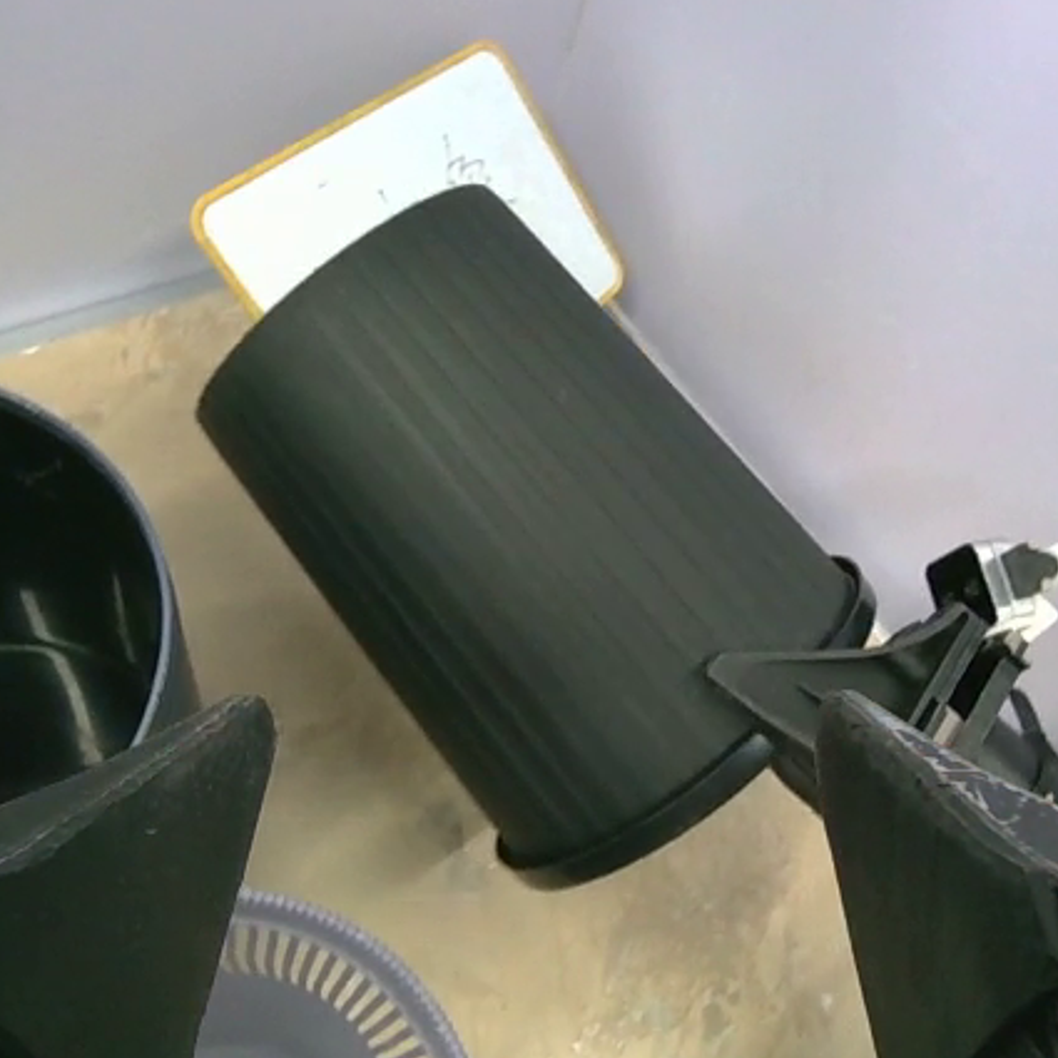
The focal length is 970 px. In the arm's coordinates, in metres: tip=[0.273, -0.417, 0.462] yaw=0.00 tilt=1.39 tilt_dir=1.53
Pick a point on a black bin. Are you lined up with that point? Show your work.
Black bin: at (533, 568)
Spot straight below the gripper: (361, 1021)
Offset right in the image ≈ 0.037 m
Offset up in the image ≈ 0.147 m
Image right, in the arm's axes = (cos(yaw), sin(yaw)) = (cos(0.00), sin(0.00)) = (1.000, 0.000)
Image up, in the arm's axes = (-sin(yaw), cos(yaw)) = (0.000, 1.000)
Move = offset right × image right + offset up × image up = 0.037 × (1.000, 0.000) + 0.147 × (0.000, 1.000) = (0.037, 0.147) m
New position = tip + move = (0.273, -0.417) + (0.037, 0.147) = (0.310, -0.270) m
Distance to move = √(0.037² + 0.147²) = 0.152 m
Lined up (within 0.02 m)? 0.152 ≥ 0.02, so no
